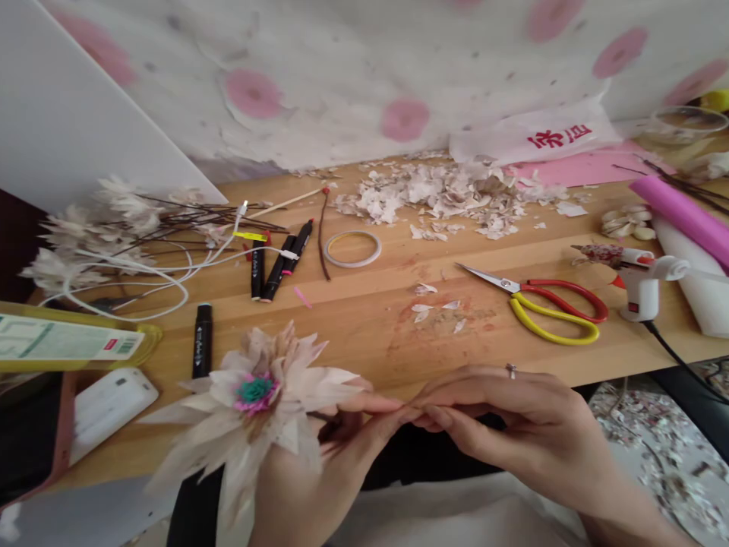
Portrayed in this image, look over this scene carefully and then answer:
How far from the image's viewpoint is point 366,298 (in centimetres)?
33.6

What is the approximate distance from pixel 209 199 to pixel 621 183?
2.462 feet

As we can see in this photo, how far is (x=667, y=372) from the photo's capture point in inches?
10.26

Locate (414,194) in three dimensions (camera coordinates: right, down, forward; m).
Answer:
(0.089, -0.182, 0.410)

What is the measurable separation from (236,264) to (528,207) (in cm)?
50.2

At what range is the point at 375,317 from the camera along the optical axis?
0.317 meters

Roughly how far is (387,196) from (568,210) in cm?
30.5

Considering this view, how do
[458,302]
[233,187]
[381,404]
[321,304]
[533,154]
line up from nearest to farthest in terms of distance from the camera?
[381,404]
[458,302]
[321,304]
[533,154]
[233,187]

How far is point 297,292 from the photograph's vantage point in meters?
0.356

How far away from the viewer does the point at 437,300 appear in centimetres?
31.6

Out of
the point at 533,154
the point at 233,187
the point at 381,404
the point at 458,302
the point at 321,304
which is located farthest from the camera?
the point at 233,187

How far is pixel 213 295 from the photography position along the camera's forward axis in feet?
1.241

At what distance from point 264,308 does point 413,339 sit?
213 millimetres

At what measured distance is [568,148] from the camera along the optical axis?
1.296 ft

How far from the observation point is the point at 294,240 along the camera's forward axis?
0.401m

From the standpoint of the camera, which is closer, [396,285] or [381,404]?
[381,404]

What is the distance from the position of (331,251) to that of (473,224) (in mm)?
239

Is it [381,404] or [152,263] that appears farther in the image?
[152,263]

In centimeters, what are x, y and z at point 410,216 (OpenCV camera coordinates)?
(8.0, -13.1, 40.7)

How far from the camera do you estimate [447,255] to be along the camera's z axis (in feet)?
1.169

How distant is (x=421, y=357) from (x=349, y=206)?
13.11 inches

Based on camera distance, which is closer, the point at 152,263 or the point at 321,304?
the point at 321,304

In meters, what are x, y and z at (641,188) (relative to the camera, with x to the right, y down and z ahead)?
(0.398, -0.162, 0.308)
